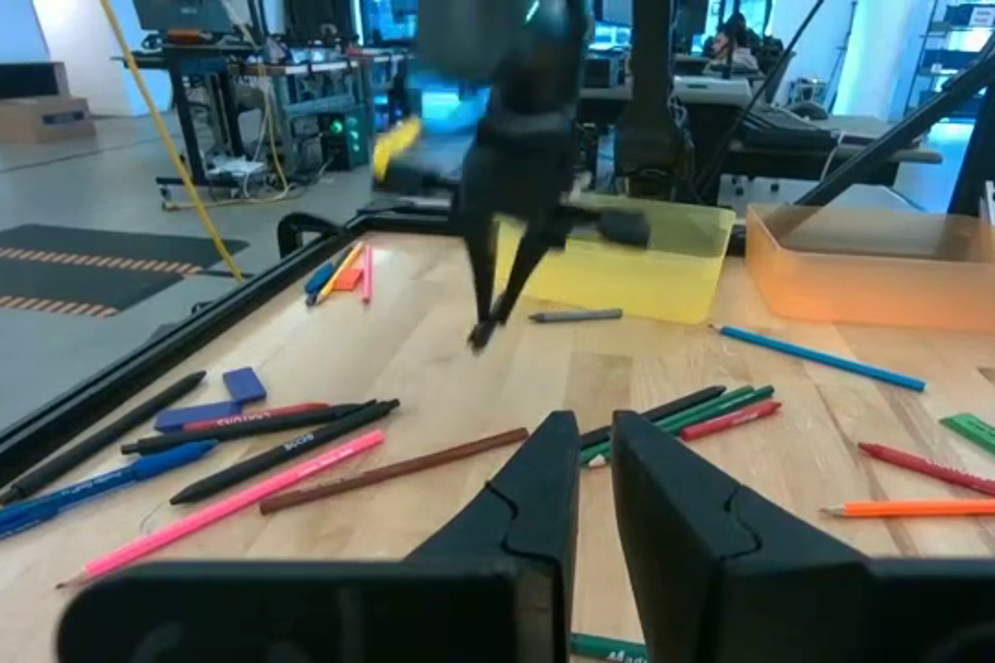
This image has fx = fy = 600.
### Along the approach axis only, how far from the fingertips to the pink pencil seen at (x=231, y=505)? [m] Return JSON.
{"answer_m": 0.173}

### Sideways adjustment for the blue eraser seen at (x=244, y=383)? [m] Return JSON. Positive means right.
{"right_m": -0.224}

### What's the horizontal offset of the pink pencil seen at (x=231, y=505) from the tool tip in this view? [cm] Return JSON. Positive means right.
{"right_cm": -17.8}

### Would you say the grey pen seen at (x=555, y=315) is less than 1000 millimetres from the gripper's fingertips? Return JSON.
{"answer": true}

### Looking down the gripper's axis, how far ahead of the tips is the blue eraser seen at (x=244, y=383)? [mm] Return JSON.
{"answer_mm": 292}

